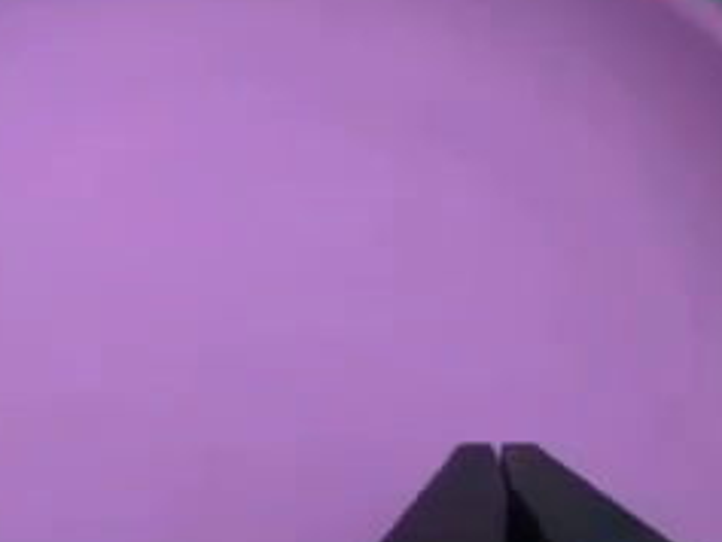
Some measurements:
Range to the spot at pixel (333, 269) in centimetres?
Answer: 16.5 cm
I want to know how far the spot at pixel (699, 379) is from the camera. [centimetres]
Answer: 16.1 cm
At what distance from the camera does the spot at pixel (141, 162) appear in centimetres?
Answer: 16.2 cm
